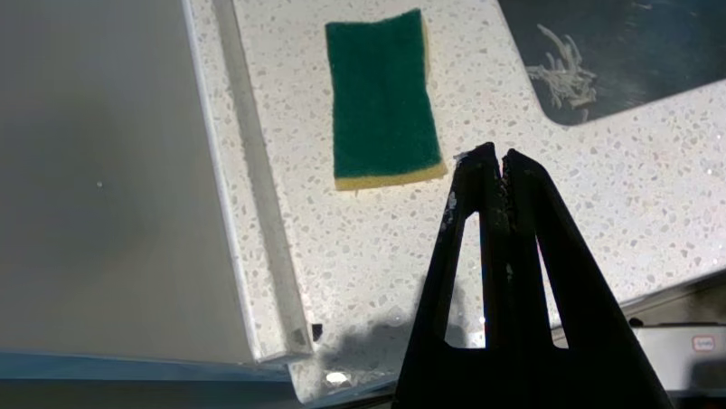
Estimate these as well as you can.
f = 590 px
Q1. Would a 29 mm slot accommodate the green-and-yellow sponge widthwise? Write 1 for yes and 0 for no.
A1. 0

